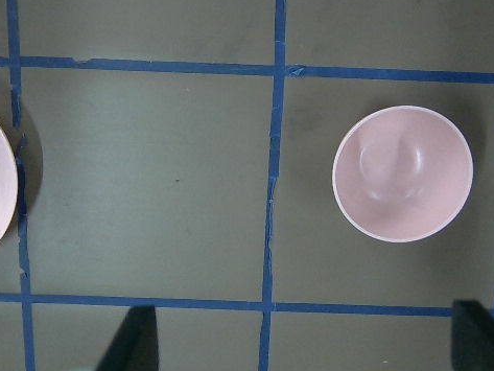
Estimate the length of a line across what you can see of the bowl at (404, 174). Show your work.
Physical size ≈ 11.9 cm
Edge pixels: (386, 108), (419, 240)
Apparent size = √((419 − 386)² + (240 − 108)²) = 136 px
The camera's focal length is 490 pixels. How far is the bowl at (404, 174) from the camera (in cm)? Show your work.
Distance = focal length × physical size / apparent size = 490 × 11.9 / 136 = 42.9 cm
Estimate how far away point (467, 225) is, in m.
0.477
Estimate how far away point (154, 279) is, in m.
0.484
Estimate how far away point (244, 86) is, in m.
0.450
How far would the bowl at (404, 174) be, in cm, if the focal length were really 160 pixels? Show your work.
Distance = focal length × physical size / apparent size = 160 × 11.9 / 136 = 14.0 cm
